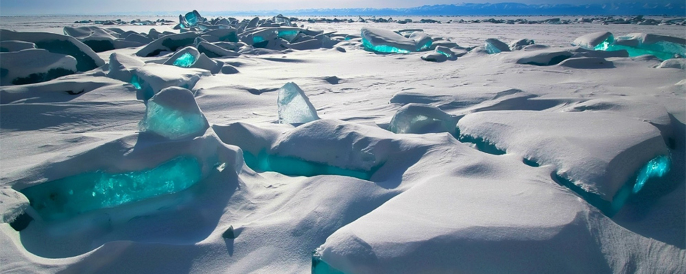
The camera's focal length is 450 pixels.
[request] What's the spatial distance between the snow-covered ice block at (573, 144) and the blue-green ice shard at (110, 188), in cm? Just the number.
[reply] 224
